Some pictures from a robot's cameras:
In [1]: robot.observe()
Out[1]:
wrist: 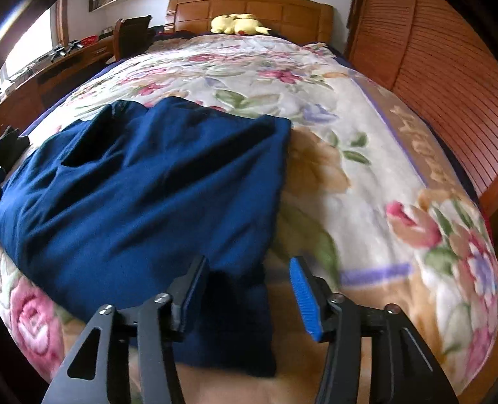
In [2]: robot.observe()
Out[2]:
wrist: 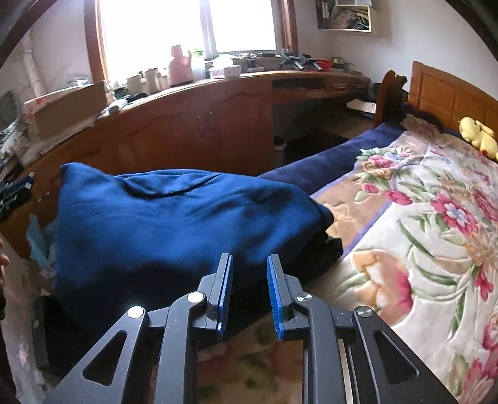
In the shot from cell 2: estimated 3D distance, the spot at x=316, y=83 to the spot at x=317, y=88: 75 mm
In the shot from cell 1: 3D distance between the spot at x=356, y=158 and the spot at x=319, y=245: 178 mm
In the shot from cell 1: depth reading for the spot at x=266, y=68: 619 mm
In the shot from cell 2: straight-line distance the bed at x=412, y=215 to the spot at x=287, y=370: 496 mm
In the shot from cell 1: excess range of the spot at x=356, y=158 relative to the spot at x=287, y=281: 111 mm
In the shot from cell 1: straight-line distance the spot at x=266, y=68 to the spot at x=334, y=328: 784 mm
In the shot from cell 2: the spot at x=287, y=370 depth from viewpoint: 191 mm
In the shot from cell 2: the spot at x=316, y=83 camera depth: 1103 mm
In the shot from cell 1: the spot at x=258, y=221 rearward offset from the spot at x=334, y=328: 114 mm
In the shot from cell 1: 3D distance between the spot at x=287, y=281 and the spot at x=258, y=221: 67 mm
